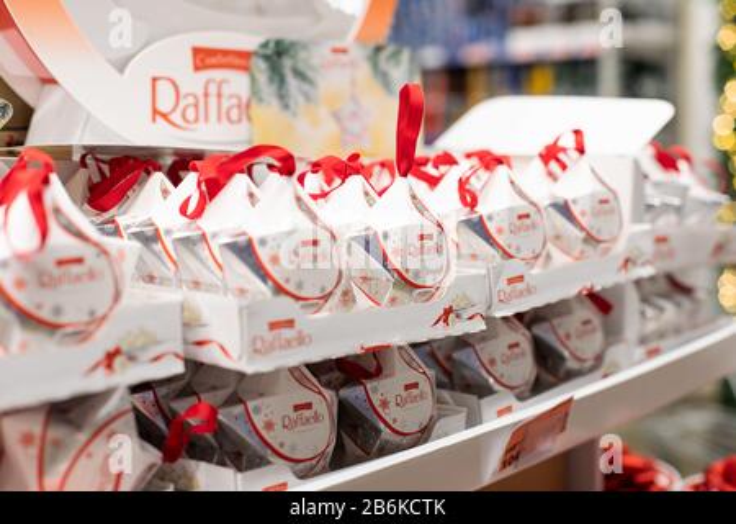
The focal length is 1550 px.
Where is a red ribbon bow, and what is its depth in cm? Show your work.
Position in the image: (229, 169)
Opposite edges: (179, 210), (285, 149)
Span in pixels = √((285 - 179)² + (210 - 149)²) = 122 px
Physical span ≈ 10.2 cm
Distance = focal length × physical span / span in pixels = 1550 × 10.2 / 122 = 129.6 cm
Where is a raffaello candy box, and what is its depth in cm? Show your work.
Position in the image: (574, 198)
Opposite edges: (552, 143), (599, 256)
Span in pixels = √((599 - 552)² + (256 - 143)²) = 122 px
Physical span ≈ 12.3 cm
Distance = focal length × physical span / span in pixels = 1550 × 12.3 / 122 = 156.3 cm
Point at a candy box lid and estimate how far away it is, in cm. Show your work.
Position in the image: (556, 120)
Opposite edges: (437, 140), (671, 118)
Span in pixels = √((671 - 437)² + (140 - 118)²) = 235 px
Physical span ≈ 27.2 cm
Distance = focal length × physical span / span in pixels = 1550 × 27.2 / 235 = 179.4 cm
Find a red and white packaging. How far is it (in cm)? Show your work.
Position in the image: (283, 248)
Opposite edges: (269, 172), (306, 311)
Span in pixels = √((306 - 269)² + (311 - 172)²) = 144 px
Physical span ≈ 11.6 cm
Distance = focal length × physical span / span in pixels = 1550 × 11.6 / 144 = 124.9 cm
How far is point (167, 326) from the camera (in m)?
1.210
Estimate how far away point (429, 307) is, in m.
1.346
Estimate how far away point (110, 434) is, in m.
1.203
